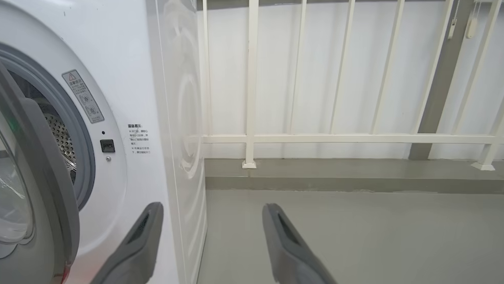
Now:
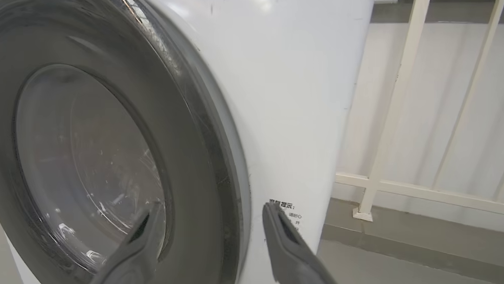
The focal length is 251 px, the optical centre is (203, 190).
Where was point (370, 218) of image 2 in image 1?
[254, 166]
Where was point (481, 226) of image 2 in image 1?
[332, 156]
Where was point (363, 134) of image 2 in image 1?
[237, 100]
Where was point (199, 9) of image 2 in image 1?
[48, 16]
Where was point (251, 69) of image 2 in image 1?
[87, 49]
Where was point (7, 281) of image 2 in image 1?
out of view
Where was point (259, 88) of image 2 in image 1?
[95, 60]
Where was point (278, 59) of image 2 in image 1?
[100, 42]
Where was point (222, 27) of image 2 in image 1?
[64, 25]
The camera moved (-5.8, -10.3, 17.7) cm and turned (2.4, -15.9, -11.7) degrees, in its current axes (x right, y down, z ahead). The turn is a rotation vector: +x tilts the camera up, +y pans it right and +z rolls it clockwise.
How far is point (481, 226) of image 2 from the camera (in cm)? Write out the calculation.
Same point in image 1: (332, 156)
Lens distortion: too large to triangulate
Estimated depth ≈ 102.0 cm
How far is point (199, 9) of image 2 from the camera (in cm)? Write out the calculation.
Same point in image 1: (48, 16)
Lens distortion: too large to triangulate
Estimated depth ≈ 20.6 cm
